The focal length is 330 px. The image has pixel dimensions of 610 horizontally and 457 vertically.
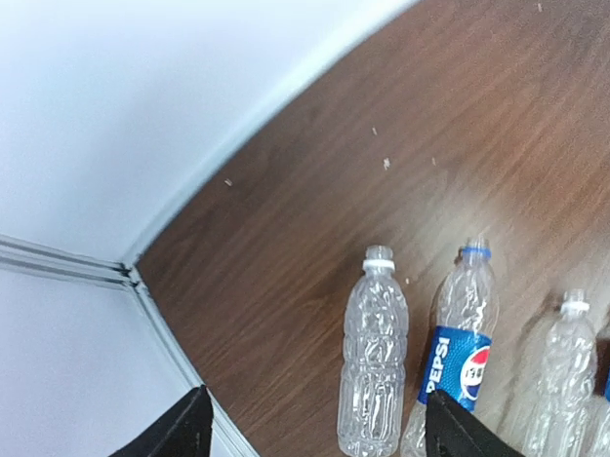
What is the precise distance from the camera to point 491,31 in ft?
1.244

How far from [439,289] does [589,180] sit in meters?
0.239

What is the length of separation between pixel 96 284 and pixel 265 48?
1.395 ft

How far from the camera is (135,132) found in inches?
14.00

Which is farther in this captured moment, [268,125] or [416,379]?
[268,125]

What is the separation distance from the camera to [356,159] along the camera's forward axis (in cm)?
39.4

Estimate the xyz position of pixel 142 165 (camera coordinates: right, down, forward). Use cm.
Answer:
(-21.6, -8.6, 39.8)

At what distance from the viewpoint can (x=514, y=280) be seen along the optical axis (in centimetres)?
30.1

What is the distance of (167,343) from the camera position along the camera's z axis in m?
0.425

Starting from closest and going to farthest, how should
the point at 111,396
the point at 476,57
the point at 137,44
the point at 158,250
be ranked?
1. the point at 137,44
2. the point at 111,396
3. the point at 476,57
4. the point at 158,250

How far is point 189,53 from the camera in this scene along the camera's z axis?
12.91 inches

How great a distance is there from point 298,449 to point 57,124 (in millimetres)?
456

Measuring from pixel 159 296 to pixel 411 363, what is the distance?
0.350 m

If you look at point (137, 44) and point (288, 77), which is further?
point (288, 77)

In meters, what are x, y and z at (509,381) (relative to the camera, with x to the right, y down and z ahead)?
(0.217, 0.161, 0.274)

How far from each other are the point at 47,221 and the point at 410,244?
0.453 m

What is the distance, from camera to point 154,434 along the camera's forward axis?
2.50 inches

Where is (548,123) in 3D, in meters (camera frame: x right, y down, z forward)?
(0.308, -0.138, 0.325)

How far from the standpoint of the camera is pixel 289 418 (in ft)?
1.111

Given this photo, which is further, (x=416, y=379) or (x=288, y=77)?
(x=288, y=77)

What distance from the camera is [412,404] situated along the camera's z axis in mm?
302

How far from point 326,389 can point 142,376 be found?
24.5 centimetres

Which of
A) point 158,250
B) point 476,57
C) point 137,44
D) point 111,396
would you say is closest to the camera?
point 137,44
